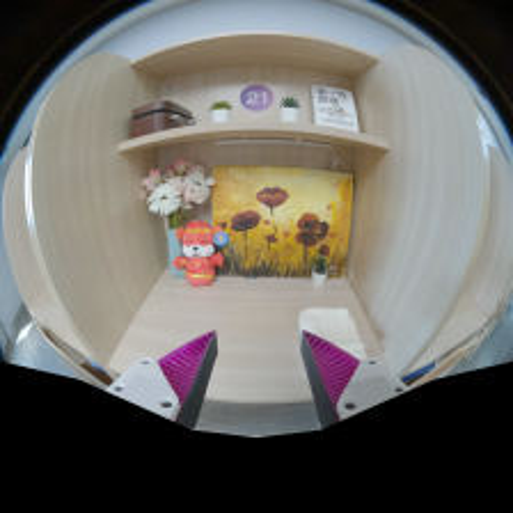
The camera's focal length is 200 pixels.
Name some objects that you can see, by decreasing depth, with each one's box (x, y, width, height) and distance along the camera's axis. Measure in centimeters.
- small potted plant: [311, 245, 19, 41]; 67.6 cm
- yellow flower painting: [213, 167, 140, 110]; 67.1 cm
- light blue vase: [167, 229, 19, 50]; 65.3 cm
- red plush toy: [174, 220, 53, 66]; 65.3 cm
- flower bouquet: [142, 158, 73, 119]; 56.1 cm
- purple round sign: [240, 85, 33, 27]; 52.7 cm
- white cloth: [298, 307, 68, 53]; 48.4 cm
- white book: [311, 85, 49, 48]; 47.4 cm
- small potted plant: [211, 101, 20, 23]; 42.5 cm
- small potted plant: [279, 96, 21, 25]; 41.0 cm
- brown box: [131, 101, 61, 36]; 37.3 cm

